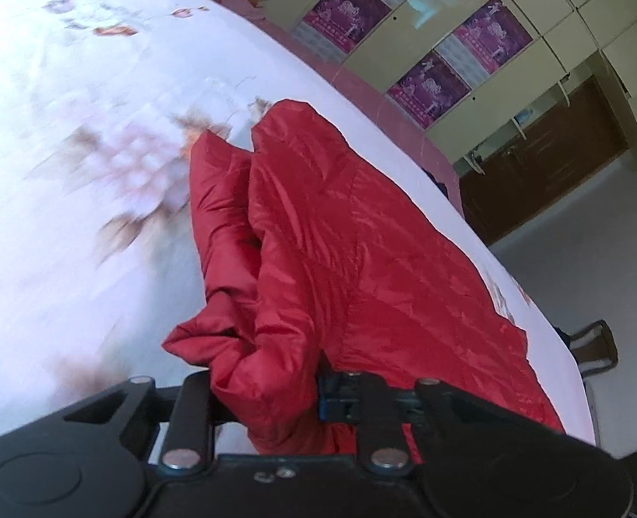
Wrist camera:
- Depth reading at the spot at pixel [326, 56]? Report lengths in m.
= 2.07
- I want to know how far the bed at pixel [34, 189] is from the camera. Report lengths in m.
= 0.14
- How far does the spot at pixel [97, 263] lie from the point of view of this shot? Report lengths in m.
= 0.15
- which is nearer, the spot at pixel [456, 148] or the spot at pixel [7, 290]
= spot at pixel [7, 290]
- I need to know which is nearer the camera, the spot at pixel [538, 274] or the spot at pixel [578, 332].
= spot at pixel [578, 332]
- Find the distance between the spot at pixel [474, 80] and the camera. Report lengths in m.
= 1.98
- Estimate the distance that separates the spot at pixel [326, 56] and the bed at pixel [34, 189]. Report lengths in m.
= 2.34
